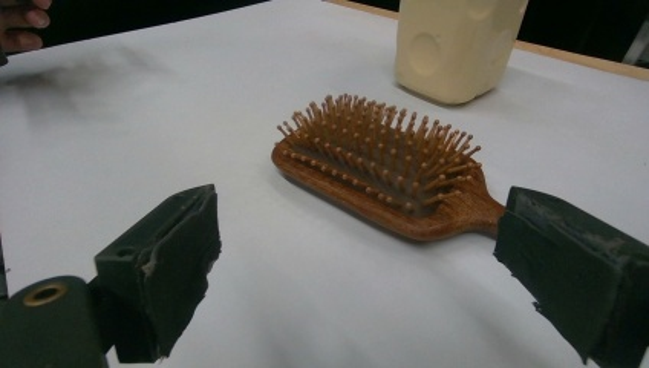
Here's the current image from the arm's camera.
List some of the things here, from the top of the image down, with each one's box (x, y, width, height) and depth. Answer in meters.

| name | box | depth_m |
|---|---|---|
| cream plastic container | [395, 0, 133, 104] | 0.262 |
| brown wooden hairbrush | [272, 95, 232, 146] | 0.182 |

